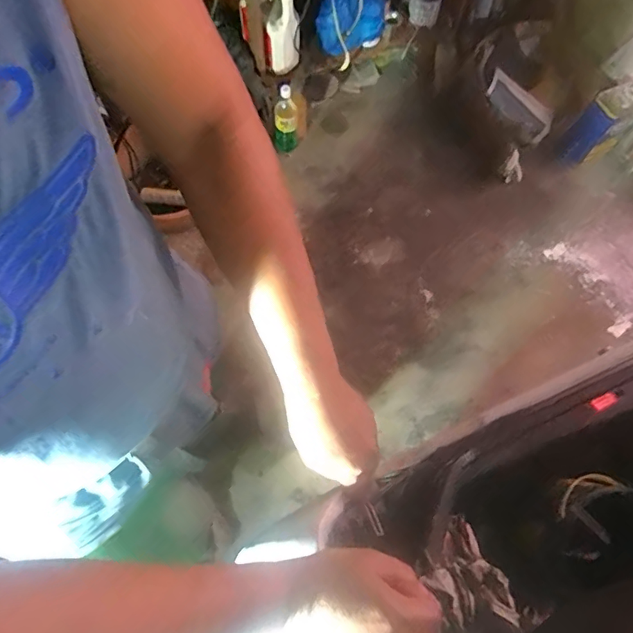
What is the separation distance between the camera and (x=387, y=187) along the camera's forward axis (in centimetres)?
174.0

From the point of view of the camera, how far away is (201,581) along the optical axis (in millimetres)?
332

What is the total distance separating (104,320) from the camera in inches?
12.40

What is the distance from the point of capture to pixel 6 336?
0.262 meters

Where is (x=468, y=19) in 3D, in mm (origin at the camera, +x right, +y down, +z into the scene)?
(597, -1167, 1864)

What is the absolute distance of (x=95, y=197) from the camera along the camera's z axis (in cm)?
27.6

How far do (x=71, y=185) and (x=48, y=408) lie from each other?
139 mm

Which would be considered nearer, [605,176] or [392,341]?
[392,341]

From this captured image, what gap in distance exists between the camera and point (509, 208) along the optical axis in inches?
71.92

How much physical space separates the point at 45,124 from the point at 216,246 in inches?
7.47

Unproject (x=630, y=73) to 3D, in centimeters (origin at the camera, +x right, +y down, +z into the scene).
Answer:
(118.5, -91.8, 177.4)

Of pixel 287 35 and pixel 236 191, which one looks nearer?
pixel 236 191

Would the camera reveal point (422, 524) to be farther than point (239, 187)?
Yes

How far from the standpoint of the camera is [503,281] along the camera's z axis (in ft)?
5.346

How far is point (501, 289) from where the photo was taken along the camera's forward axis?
1.623 metres

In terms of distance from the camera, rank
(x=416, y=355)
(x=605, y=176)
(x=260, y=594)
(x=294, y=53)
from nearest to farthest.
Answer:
(x=260, y=594) → (x=416, y=355) → (x=294, y=53) → (x=605, y=176)

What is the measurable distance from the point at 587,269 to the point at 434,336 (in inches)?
25.12

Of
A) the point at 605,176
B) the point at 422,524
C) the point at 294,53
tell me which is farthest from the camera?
the point at 605,176

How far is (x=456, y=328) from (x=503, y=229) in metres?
0.533

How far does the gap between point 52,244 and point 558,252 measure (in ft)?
5.773

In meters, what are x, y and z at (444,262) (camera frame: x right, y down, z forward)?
(0.440, -0.186, 1.630)

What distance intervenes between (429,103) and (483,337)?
1060mm

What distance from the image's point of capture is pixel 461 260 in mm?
1639
